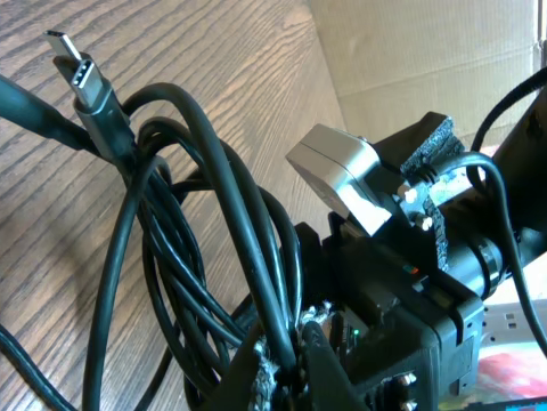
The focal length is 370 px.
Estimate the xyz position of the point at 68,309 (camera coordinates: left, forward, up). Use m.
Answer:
(0.096, 0.178, -0.049)

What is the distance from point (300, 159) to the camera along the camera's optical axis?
0.160 metres

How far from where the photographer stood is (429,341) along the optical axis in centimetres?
13.8

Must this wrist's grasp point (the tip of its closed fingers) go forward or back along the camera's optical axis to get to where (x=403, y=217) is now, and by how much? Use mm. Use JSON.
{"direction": "forward", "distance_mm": 54}

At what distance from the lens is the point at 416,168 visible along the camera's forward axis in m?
0.141

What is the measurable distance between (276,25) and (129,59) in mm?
354

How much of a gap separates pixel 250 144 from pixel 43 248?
0.817 feet

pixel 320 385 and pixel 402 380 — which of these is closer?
pixel 320 385

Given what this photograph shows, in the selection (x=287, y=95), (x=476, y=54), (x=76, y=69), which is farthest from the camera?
(x=476, y=54)

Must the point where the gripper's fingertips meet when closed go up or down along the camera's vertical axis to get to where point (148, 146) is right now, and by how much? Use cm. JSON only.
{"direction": "up", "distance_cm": 5.3}

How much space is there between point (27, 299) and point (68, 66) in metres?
0.113

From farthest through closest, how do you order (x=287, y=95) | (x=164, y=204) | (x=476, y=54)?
(x=476, y=54)
(x=287, y=95)
(x=164, y=204)

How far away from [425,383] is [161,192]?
0.418 ft

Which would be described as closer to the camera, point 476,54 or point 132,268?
point 132,268

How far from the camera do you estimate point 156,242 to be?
15.2 cm

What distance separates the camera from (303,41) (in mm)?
674

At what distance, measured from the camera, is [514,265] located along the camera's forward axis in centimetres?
18.1

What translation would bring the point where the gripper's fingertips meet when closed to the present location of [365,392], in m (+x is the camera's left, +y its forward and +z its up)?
(-0.031, 0.047, -0.039)

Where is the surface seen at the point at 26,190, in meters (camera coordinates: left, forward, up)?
(0.110, 0.170, 0.007)

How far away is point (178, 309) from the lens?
16.5cm

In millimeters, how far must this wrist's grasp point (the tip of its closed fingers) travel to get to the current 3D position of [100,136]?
76

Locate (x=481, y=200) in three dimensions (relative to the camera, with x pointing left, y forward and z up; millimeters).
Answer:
(-111, 191, 3)

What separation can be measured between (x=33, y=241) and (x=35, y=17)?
0.111 metres

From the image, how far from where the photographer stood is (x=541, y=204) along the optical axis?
0.533 feet

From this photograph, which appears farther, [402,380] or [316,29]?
[316,29]

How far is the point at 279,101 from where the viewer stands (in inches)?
19.67

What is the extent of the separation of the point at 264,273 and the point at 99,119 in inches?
2.47
